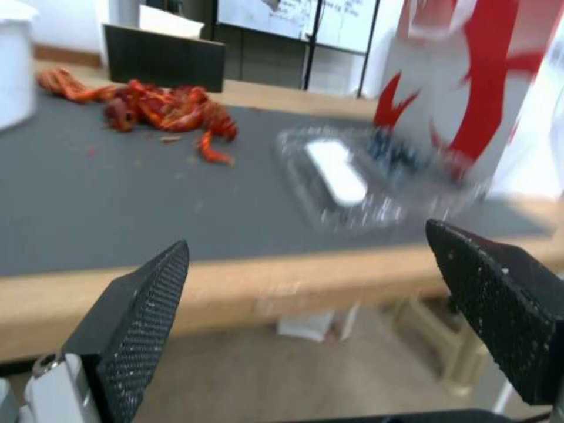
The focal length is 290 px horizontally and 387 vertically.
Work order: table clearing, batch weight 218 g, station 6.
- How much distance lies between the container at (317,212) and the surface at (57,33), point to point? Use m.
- 0.674 metres
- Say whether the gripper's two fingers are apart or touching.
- The gripper's fingers are apart.
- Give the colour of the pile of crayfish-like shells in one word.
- Red
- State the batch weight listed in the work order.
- 218 g
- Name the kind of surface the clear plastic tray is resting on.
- a dark grey tabletop
